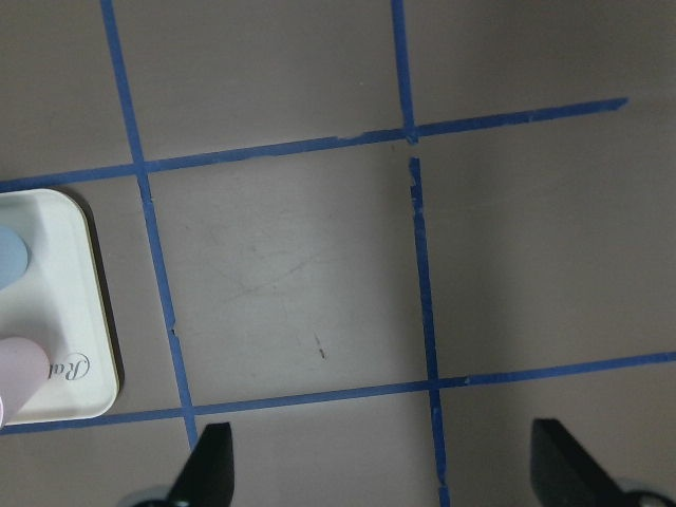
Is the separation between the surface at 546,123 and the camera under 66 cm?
yes
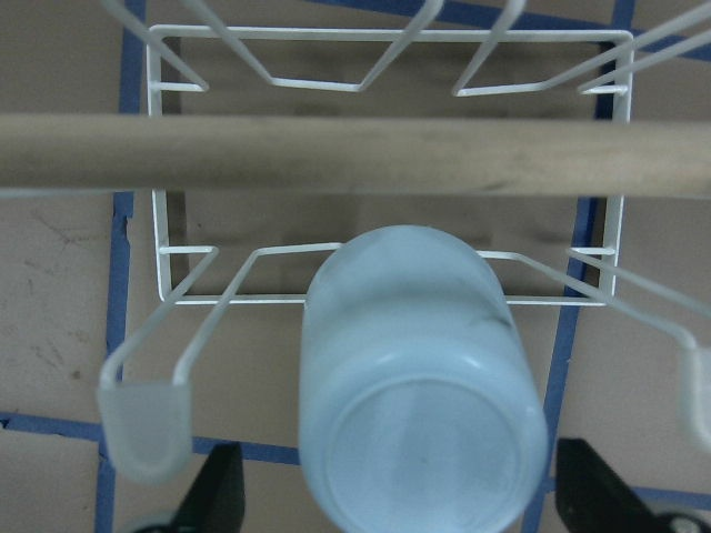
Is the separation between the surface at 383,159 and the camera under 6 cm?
no
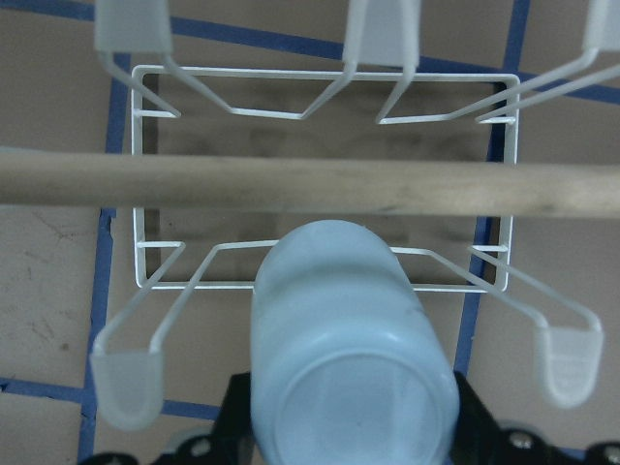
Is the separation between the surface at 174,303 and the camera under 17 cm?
no
